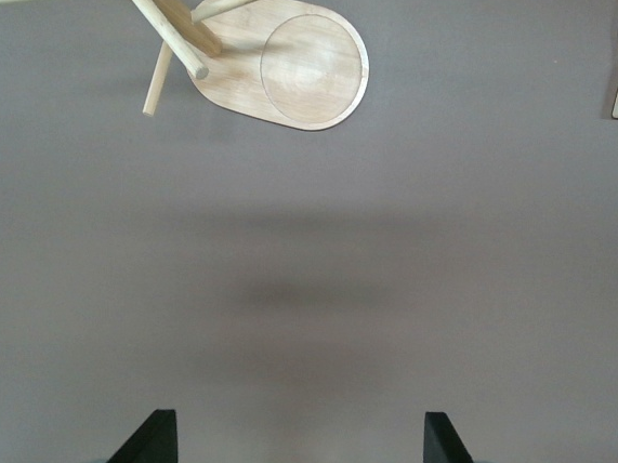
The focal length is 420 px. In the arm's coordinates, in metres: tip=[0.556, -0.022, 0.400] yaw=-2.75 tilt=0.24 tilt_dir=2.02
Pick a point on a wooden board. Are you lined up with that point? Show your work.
Wooden board: at (290, 67)
Where the gripper would land: (315, 209)
Gap right in the picture ≈ -0.025 m
Gap up in the picture ≈ 0.170 m
Picture right, in the arm's axes = (cos(yaw), sin(yaw)) = (cos(-2.75), sin(-2.75)) = (-0.924, -0.382)
Picture up, in the arm's axes = (-sin(yaw), cos(yaw)) = (0.382, -0.924)
Move = gap right × picture right + gap up × picture up = -0.025 × (-0.924, -0.382) + 0.170 × (0.382, -0.924) = (0.088, -0.148) m
New position = tip + move = (0.556, -0.022) + (0.088, -0.148) = (0.644, -0.170) m
Distance to move = √(0.088² + (-0.148)²) = 0.172 m
Lined up (within 0.02 m)? 0.172 ≥ 0.02, so no
